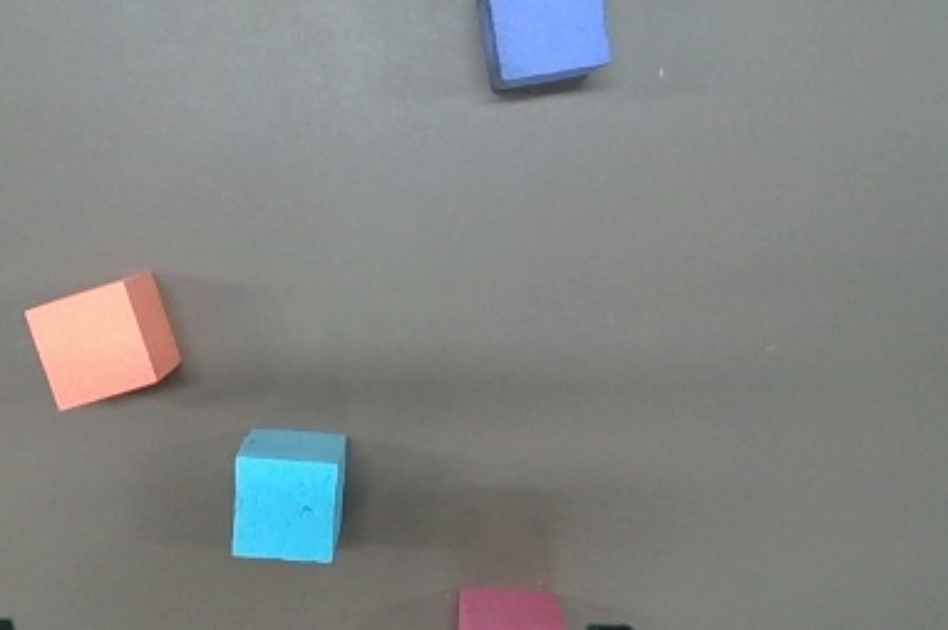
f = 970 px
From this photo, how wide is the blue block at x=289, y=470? 59 mm.
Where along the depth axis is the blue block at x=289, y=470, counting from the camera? 538 mm.
